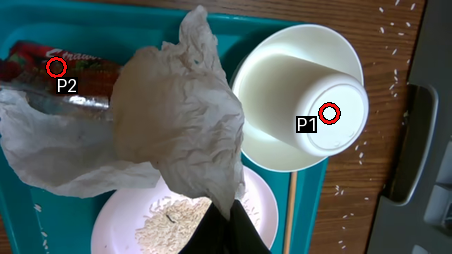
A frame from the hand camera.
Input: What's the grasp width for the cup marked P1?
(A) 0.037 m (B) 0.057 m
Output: B
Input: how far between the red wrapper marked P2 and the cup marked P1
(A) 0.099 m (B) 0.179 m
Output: B
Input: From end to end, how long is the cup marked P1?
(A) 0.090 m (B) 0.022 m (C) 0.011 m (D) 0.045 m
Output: A
